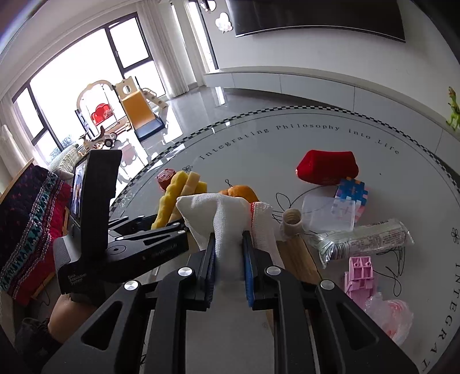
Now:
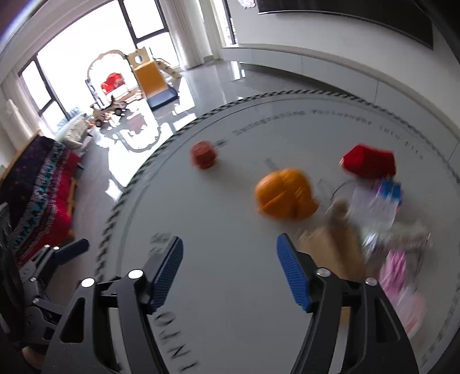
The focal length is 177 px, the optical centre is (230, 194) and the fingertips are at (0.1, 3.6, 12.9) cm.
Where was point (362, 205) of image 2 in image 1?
[320, 213]
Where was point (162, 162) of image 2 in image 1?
[137, 190]
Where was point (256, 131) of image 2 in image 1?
[223, 152]
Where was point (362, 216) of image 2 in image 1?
[319, 224]
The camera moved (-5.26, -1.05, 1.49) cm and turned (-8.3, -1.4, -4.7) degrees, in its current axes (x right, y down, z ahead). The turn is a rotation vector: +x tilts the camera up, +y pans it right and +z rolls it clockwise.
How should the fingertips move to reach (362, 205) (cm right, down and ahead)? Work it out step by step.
Same point in image 1: (320, 213)
Lens distortion: too large to triangulate
Estimated depth ≈ 18.5 cm
Right of the camera ≈ 17.4 cm
Down from the camera ≈ 1.5 cm
From the fingertips = (right, down, depth) − fingertips = (17.4, 1.5, 18.5) − (0.1, 3.6, 12.9) = (17.3, -2.1, 5.6) cm
If I closed now, would that point be between the fingertips? no
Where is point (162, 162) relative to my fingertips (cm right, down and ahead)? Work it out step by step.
Same point in image 1: (137, 190)
Lens distortion: too large to triangulate
Estimated depth ≈ 31.0 cm
Right of the camera ≈ -12.6 cm
Down from the camera ≈ -5.9 cm
From the fingertips = (right, down, depth) − fingertips = (-12.6, -5.9, 31.0) − (0.1, 3.6, 12.9) = (-12.7, -9.5, 18.1) cm
If I closed now, would that point be between the fingertips? no
